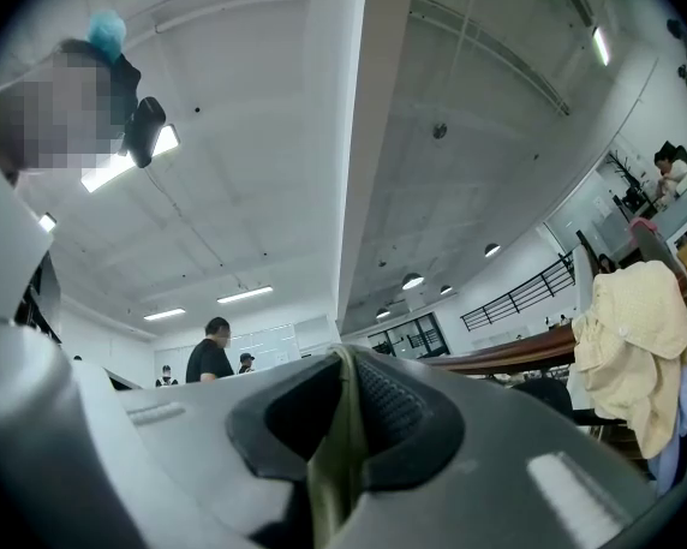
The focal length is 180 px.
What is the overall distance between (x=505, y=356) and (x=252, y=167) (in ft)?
10.134

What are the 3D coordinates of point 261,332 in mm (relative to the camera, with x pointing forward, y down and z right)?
(4265, 1458, -2062)

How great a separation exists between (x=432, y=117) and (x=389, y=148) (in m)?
0.795

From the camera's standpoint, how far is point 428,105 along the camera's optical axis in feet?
5.682

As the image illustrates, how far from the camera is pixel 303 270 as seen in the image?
469.9 cm

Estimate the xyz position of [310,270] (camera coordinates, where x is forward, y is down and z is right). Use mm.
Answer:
(4758, -91, -876)

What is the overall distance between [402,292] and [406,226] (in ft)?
10.666

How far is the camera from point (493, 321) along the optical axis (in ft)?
18.890

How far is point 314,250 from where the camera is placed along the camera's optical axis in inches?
167.17

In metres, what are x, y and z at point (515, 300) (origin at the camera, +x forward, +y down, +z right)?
(4.766, 0.985, 5.885)

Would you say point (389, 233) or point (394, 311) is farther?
point (394, 311)

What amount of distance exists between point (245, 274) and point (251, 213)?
1.889m

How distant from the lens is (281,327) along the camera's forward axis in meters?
4.375

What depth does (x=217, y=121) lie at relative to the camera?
4.881ft

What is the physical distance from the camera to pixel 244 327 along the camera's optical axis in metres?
4.222

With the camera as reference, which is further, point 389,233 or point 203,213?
point 389,233

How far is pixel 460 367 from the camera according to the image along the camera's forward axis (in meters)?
0.564

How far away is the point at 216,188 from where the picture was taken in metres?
2.266

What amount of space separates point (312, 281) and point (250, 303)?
77.46 inches

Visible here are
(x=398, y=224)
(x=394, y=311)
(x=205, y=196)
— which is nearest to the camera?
(x=205, y=196)

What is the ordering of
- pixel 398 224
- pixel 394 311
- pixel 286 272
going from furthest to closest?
pixel 394 311 > pixel 286 272 > pixel 398 224

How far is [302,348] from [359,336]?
3156 mm

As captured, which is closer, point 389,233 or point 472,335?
point 389,233
